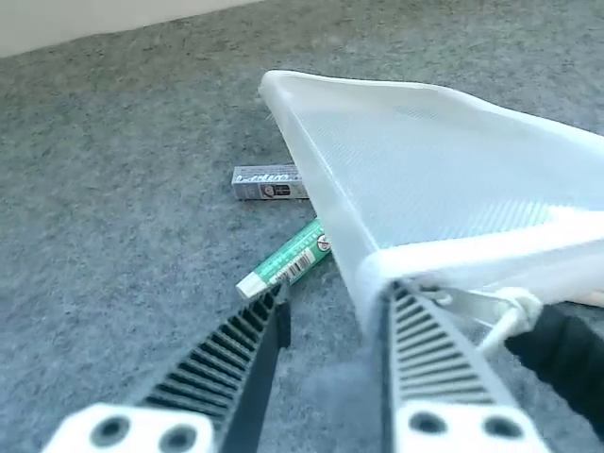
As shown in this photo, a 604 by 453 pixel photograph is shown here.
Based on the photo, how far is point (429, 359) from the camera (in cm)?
8.5

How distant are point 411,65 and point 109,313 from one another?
28.7 centimetres

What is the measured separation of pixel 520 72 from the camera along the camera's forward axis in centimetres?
32.9

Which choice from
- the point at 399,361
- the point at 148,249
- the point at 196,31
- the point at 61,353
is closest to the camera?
the point at 399,361

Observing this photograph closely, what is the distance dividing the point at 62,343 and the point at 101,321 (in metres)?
0.022

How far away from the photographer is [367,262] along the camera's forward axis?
12.7 cm

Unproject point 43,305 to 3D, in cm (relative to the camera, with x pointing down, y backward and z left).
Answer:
(4.6, -24.5, 14.7)

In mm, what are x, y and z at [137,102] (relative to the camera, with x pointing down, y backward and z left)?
(-101, -353, 136)

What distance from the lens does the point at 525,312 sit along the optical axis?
0.370 feet

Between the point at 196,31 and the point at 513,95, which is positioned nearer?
the point at 513,95

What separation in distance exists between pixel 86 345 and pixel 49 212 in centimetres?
10.9

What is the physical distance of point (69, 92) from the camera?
37.1 cm

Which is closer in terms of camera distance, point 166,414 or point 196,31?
point 166,414

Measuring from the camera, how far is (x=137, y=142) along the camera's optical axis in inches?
12.72

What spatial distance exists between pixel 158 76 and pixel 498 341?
0.356 meters

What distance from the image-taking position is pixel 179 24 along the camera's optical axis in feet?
1.403

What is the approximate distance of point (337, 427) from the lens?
0.630ft

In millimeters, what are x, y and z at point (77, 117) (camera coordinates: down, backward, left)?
(-88, -348, 182)

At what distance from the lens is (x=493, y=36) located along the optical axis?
361 millimetres

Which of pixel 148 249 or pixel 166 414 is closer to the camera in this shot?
pixel 166 414

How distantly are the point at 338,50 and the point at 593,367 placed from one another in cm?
32.2

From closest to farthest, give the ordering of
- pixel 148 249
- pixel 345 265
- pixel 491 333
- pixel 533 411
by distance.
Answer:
pixel 491 333
pixel 345 265
pixel 533 411
pixel 148 249

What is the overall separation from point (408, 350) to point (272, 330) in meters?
0.044
